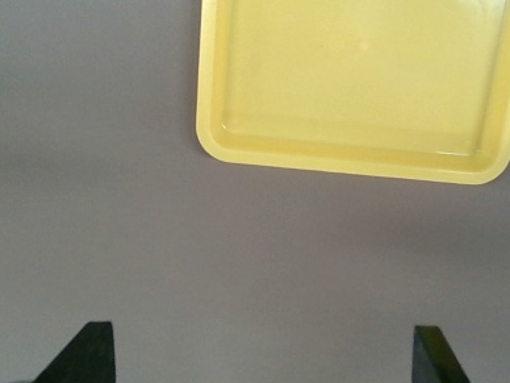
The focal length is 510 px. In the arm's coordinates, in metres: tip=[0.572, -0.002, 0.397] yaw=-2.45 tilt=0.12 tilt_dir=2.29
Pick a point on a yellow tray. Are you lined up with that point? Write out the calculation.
Yellow tray: pixel (370, 29)
Spot straight below the gripper: (286, 117)
Error right in the image ≈ 0.089 m
Error up in the image ≈ 0.092 m
Image right, in the arm's axes = (cos(yaw), sin(yaw)) = (cos(-2.45), sin(-2.45)) = (-0.770, -0.638)
Image up, in the arm's axes = (-sin(yaw), cos(yaw)) = (0.638, -0.770)
Move = error right * image right + error up * image up = 0.089 * (-0.770, -0.638) + 0.092 * (0.638, -0.770) = (-0.010, -0.128) m
Goal = tip + move = (0.572, -0.002) + (-0.010, -0.128) = (0.562, -0.130) m
Distance to move = sqrt((-0.010)^2 + (-0.128)^2) = 0.128 m
Lined up (within 0.02 m)? 0.128 >= 0.02, so no
